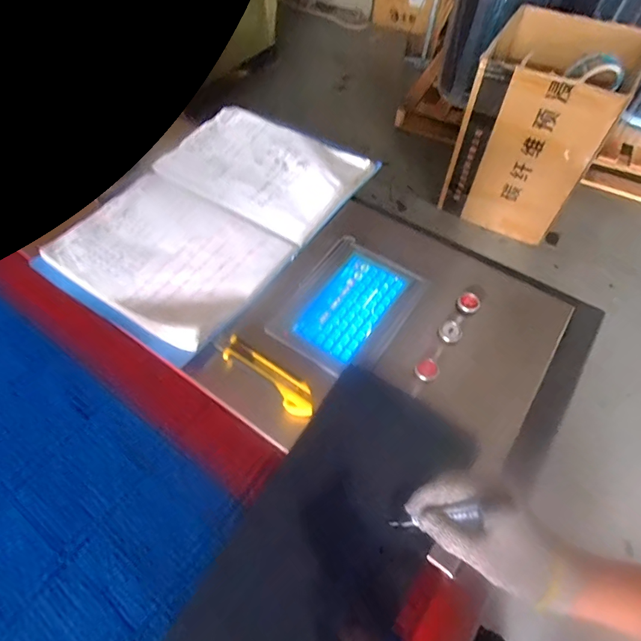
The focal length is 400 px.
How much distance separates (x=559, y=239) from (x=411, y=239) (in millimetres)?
1260

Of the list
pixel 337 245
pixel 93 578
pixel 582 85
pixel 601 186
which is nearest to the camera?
pixel 93 578

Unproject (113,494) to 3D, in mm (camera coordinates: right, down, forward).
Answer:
(-218, 184, 419)

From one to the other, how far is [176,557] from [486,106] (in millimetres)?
1482

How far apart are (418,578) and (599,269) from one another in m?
1.530

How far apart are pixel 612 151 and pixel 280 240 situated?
1891 mm

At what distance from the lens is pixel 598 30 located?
1329 mm

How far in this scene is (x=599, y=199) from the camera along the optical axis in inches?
67.64

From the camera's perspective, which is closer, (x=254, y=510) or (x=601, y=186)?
(x=254, y=510)

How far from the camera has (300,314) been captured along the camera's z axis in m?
0.529

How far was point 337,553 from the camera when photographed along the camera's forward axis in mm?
390

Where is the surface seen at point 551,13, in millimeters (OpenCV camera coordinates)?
(797, -1060, 1371)

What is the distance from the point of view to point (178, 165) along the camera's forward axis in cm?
68.9

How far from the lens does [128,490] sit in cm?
42.2

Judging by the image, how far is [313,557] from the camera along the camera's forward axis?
0.391m

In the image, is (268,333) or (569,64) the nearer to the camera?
(268,333)

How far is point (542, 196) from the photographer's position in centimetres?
139.8

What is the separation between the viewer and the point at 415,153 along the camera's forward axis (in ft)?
6.845

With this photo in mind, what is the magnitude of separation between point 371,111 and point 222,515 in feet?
8.670

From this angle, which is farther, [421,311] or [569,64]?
[569,64]

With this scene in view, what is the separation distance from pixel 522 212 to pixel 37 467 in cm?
159.6

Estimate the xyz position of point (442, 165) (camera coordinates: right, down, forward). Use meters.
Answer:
(0.621, -0.789, 2.015)

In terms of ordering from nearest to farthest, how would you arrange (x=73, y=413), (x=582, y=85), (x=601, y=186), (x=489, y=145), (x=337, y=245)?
1. (x=73, y=413)
2. (x=337, y=245)
3. (x=582, y=85)
4. (x=489, y=145)
5. (x=601, y=186)
